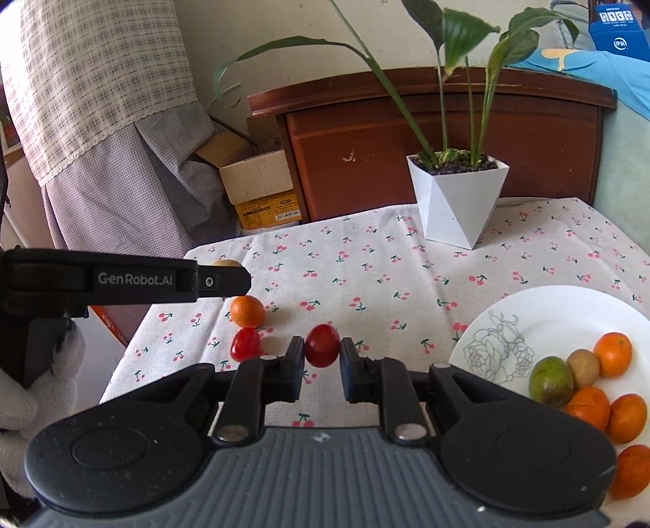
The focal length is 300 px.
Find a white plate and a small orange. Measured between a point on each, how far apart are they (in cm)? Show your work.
White plate: at (531, 325), depth ≈ 18.1 cm
Small orange: at (247, 312), depth ≈ 24.1 cm
Gap in the image plane ≈ 21.5 cm
Depth gap = 24.1 - 18.1 = 6.0 cm
Total distance = sqrt(gap in the image plane^2 + depth gap^2) = sqrt(21.5^2 + 6.0^2) = 22.3 cm
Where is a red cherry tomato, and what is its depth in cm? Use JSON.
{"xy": [321, 343], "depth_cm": 12.9}
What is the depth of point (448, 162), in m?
0.258
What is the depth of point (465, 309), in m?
0.222
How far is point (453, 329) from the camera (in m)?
0.208
